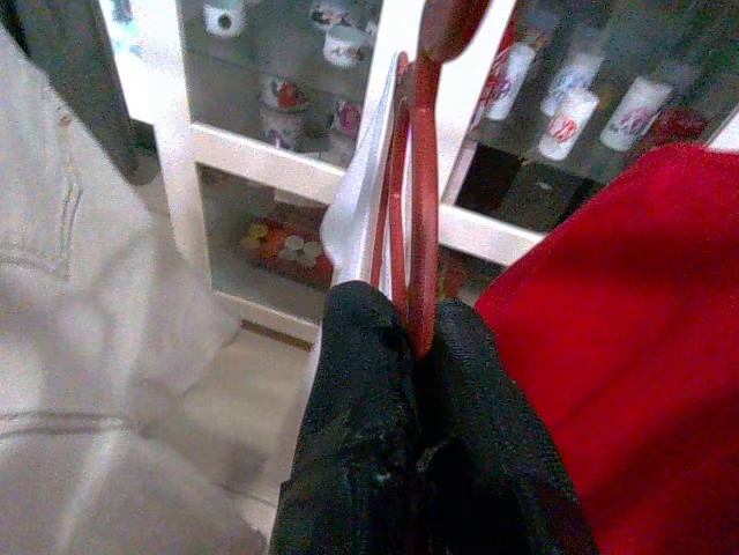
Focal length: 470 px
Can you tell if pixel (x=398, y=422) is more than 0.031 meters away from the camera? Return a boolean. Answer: true
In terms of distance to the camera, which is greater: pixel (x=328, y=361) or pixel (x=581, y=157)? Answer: pixel (x=581, y=157)
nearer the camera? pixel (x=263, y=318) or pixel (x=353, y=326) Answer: pixel (x=353, y=326)
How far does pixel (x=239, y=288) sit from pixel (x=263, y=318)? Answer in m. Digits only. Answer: 0.081
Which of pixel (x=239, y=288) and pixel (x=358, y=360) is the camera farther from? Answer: pixel (x=239, y=288)
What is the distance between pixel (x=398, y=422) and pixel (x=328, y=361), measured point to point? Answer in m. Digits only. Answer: 0.015
